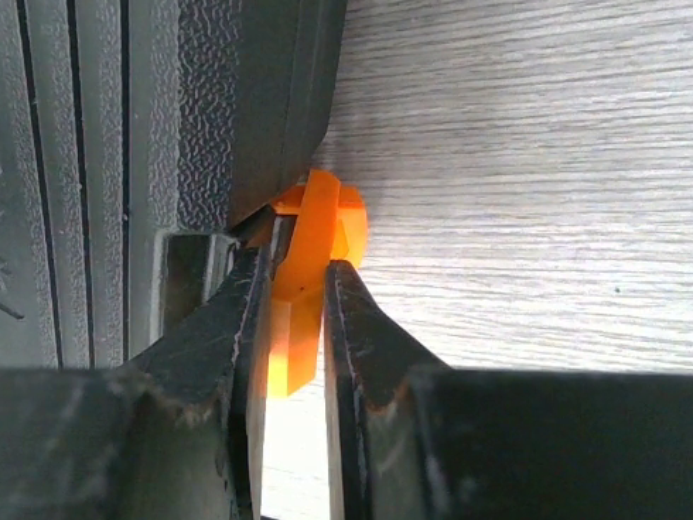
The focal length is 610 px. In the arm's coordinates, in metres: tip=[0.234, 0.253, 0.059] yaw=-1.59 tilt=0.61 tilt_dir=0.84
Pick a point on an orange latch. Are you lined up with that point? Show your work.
Orange latch: at (328, 239)
Going straight down, the gripper lands at: (367, 197)
Offset right in the image ≈ 0.008 m (measured parallel to the ground, though from here the point appears left of the landing spot)
Offset up in the image ≈ 0.011 m (measured parallel to the ground, though from here the point appears below the landing spot)
Image right, in the arm's axes = (cos(yaw), sin(yaw)) = (cos(-1.59), sin(-1.59)) = (-0.019, -1.000)
Image up, in the arm's axes = (-sin(yaw), cos(yaw)) = (1.000, -0.019)
Move = offset right * image right + offset up * image up = 0.008 * (-0.019, -1.000) + 0.011 * (1.000, -0.019) = (0.011, -0.008) m
New position = tip + move = (0.234, 0.253) + (0.011, -0.008) = (0.245, 0.245) m
Length of the move = sqrt(0.011^2 + (-0.008)^2) = 0.014 m
Lined up (within 0.02 m)? 0.014 < 0.02, so yes
